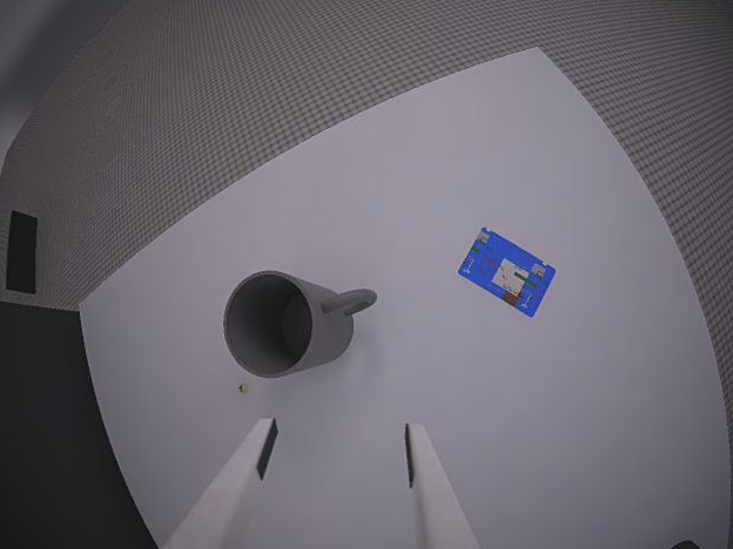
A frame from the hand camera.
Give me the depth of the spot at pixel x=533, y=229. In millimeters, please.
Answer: 291 mm
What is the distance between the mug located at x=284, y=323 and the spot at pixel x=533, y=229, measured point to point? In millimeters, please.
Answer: 270 mm
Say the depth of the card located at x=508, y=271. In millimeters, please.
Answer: 290 mm
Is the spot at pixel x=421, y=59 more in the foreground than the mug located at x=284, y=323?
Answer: no
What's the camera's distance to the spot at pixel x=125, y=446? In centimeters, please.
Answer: 36.0 cm
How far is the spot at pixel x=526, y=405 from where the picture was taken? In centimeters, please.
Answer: 26.7 cm
